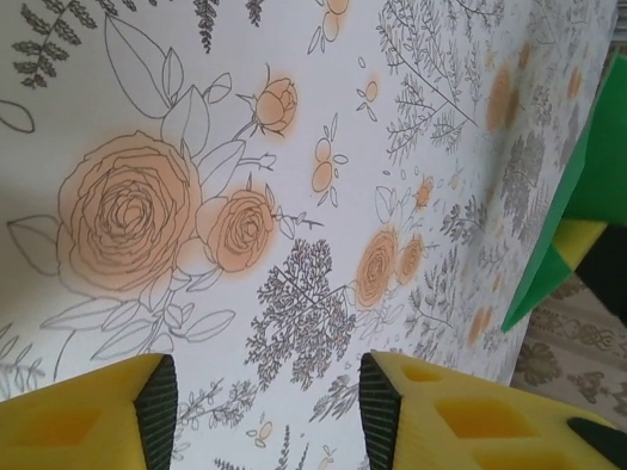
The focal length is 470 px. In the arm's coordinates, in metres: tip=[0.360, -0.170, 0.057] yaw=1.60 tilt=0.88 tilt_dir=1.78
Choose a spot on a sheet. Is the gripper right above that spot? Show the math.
Sheet: at (259, 148)
Going straight down, the gripper lands at: (140, 304)
Gap right in the image ≈ 0.046 m
Gap up in the image ≈ 0.033 m
Image right, in the arm's axes = (cos(yaw), sin(yaw)) = (cos(1.60), sin(1.60)) = (-0.029, 1.000)
Image up, in the arm's axes = (-sin(yaw), cos(yaw)) = (-1.000, -0.029)
Move = gap right * image right + gap up * image up = 0.046 * (-0.029, 1.000) + 0.033 * (-1.000, -0.029) = (-0.034, 0.045) m
Goal = tip + move = (0.360, -0.170) + (-0.034, 0.045) = (0.326, -0.125) m
Length of the move = sqrt((-0.034)^2 + 0.045^2) = 0.056 m
Lined up (within 0.02 m)? 0.056 >= 0.02, so no
